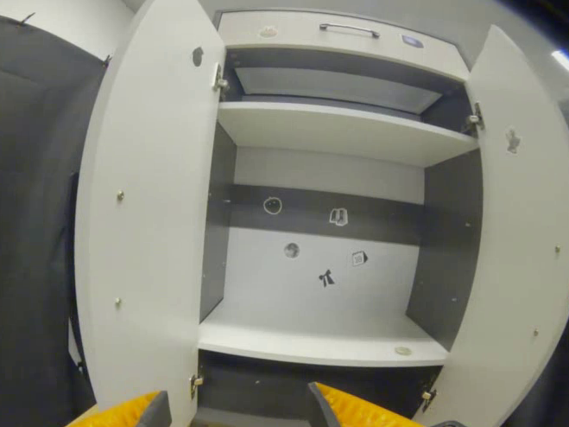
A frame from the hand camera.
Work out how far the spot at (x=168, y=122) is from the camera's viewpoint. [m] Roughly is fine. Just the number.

0.27

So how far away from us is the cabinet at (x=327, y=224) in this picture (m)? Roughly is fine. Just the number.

0.66

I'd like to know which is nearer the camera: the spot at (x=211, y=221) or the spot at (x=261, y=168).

spot at (x=211, y=221)

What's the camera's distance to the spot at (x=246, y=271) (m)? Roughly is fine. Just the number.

0.66

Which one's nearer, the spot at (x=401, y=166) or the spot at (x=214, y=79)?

spot at (x=214, y=79)

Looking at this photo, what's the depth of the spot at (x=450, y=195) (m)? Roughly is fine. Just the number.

0.52

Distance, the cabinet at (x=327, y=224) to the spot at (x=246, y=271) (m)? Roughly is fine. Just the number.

0.24

